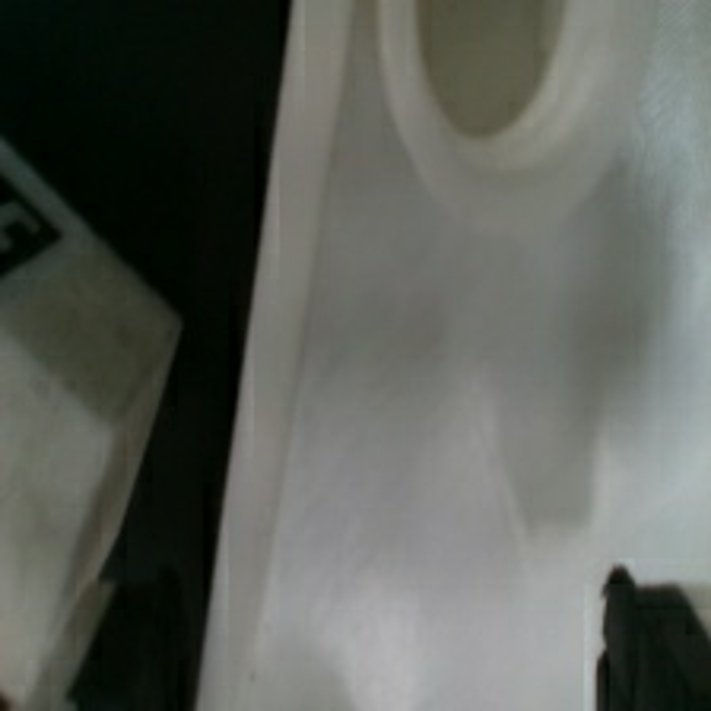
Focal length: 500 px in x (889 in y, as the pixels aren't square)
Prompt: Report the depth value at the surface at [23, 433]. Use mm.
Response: Approx. 67mm

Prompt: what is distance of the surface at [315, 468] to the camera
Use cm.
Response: Approx. 9.8cm

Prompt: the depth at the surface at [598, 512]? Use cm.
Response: Approx. 10.0cm

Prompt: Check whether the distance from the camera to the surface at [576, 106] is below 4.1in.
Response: Yes

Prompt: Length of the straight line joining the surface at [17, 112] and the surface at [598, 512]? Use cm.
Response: Approx. 11.6cm

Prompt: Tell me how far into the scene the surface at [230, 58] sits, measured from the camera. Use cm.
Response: Approx. 8.8cm

